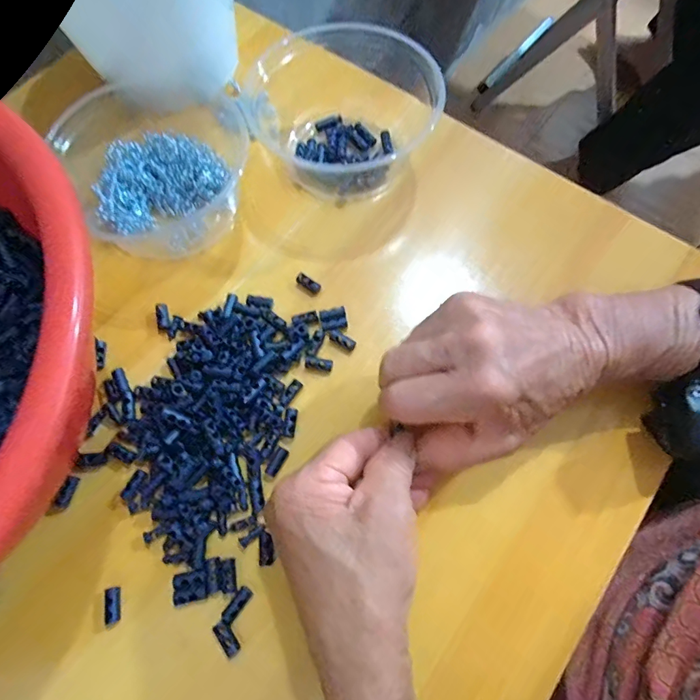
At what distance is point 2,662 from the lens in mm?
343

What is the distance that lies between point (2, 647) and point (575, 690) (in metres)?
0.429

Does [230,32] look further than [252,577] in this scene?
Yes

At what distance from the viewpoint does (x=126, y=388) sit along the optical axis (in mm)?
281

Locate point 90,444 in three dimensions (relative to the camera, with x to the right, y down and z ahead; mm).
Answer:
(-163, 59, 269)

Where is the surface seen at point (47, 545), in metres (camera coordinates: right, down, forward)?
(-0.295, 0.191, 0.418)

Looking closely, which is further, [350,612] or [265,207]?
[265,207]

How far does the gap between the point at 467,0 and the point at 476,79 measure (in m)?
0.190

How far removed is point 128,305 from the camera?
1.014 feet

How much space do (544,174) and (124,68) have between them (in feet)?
1.137

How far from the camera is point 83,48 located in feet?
1.084

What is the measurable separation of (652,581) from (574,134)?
3.689 ft

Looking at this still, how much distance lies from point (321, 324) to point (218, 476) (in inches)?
4.58

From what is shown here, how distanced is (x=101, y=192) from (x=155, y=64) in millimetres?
127

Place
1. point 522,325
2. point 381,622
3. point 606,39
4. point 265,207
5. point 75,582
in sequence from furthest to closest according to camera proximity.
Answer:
point 606,39
point 75,582
point 265,207
point 522,325
point 381,622

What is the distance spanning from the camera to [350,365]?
0.291 metres

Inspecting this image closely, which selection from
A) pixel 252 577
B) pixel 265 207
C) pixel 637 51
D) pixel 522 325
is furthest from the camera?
pixel 637 51

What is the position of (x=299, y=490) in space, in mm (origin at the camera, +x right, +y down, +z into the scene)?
(-23, 65, 198)

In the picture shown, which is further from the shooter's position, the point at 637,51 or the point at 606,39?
the point at 637,51

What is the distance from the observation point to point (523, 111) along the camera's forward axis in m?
1.053

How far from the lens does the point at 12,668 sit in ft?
1.130

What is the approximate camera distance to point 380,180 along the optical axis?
1.105ft

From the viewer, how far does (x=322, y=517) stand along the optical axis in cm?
19.1
